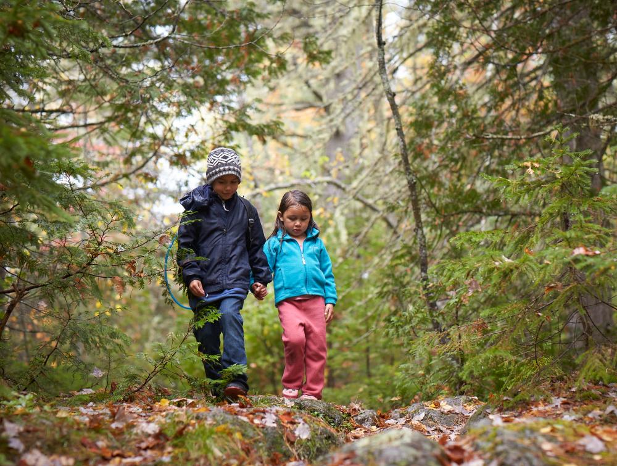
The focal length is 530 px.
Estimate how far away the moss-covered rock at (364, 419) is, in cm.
487.5
